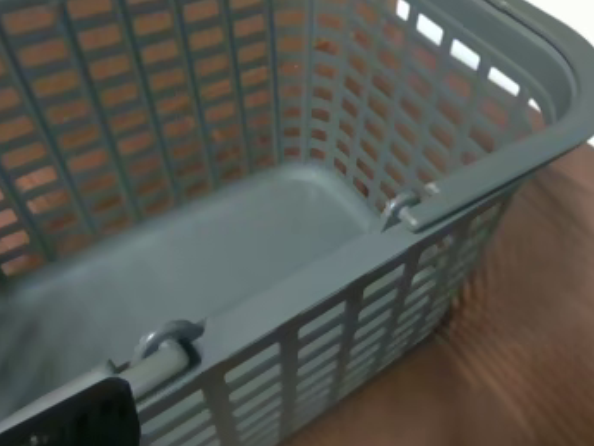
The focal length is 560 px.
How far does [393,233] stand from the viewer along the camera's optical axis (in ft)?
0.722

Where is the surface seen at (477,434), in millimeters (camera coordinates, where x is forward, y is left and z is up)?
(423, -142, -167)

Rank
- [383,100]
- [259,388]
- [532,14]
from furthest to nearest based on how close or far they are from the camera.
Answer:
[383,100], [532,14], [259,388]

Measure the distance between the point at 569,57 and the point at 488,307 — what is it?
0.883 ft

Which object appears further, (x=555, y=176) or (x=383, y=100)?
(x=555, y=176)

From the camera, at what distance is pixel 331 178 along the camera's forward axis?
562mm

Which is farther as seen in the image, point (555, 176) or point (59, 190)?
point (555, 176)

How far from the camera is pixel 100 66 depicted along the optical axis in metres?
0.423

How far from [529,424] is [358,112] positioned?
0.967 feet

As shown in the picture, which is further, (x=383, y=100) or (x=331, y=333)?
(x=383, y=100)

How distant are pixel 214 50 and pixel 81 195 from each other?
0.505 feet

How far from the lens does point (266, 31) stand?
46.9cm

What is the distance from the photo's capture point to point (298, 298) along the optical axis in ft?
0.680

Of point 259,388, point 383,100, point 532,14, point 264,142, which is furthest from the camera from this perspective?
point 264,142

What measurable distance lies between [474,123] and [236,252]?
24.9 centimetres

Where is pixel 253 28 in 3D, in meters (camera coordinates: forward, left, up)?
(0.463, 0.033, 0.157)

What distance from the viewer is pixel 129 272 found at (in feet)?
1.669

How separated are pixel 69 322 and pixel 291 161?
0.241 meters

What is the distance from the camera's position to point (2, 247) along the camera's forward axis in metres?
0.471

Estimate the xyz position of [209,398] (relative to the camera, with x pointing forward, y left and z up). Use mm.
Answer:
(250, 36, -75)

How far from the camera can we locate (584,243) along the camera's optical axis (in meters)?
0.536

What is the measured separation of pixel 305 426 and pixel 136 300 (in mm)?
174

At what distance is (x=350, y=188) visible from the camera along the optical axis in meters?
0.550
